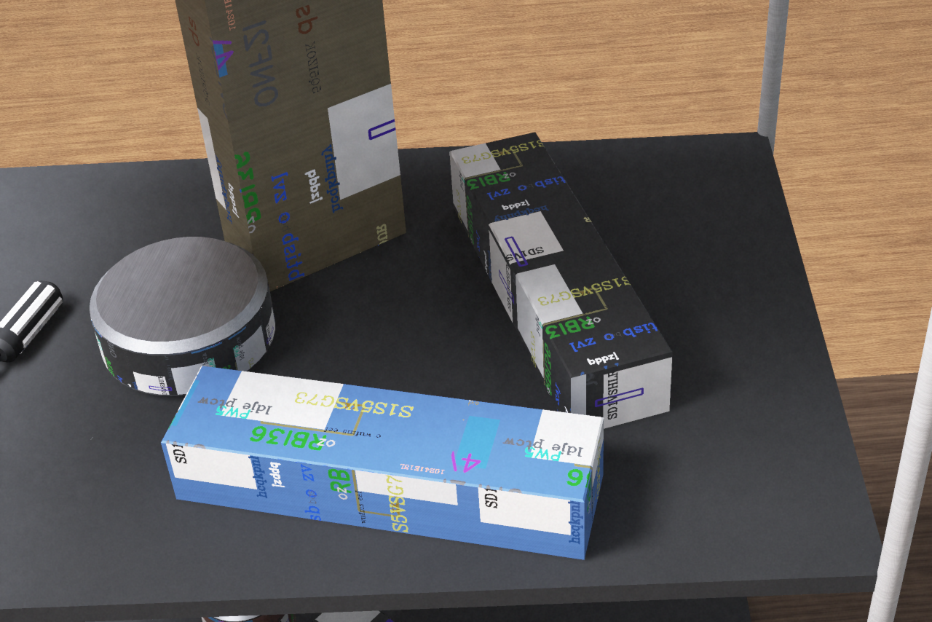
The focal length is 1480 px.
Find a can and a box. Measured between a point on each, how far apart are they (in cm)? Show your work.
Can: pixel (182, 313), depth ~ 68.9 cm
Box: pixel (560, 283), depth ~ 68.5 cm
Gap across the image ~ 17.7 cm
Depth gap = 68.9 - 68.5 = 0.4 cm
Distance = sqrt(gap across the image**2 + depth gap**2) = sqrt(17.7**2 + 0.4**2) = 17.7 cm
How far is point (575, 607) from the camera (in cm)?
98.7
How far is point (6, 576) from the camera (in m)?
0.622
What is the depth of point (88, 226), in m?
0.802
